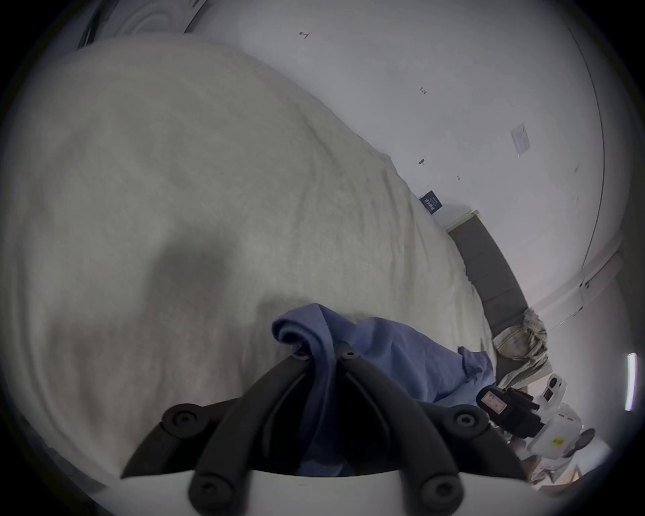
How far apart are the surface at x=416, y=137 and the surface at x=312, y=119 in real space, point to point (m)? 0.834 m
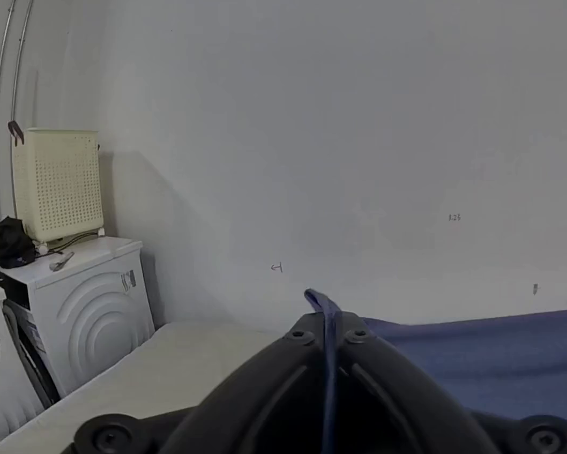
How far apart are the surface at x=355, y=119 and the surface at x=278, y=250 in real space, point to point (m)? 0.555 m
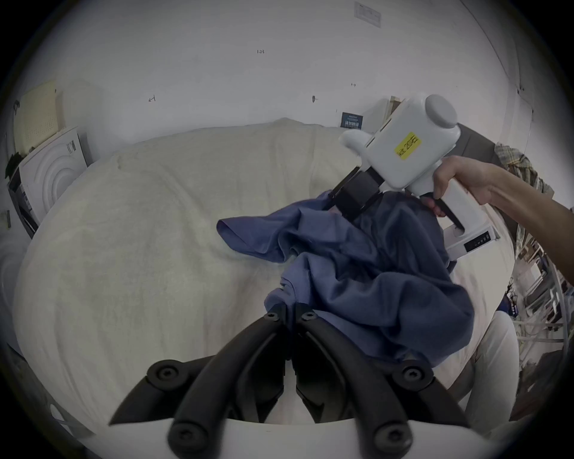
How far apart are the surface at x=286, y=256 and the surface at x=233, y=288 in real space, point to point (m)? 0.070 m
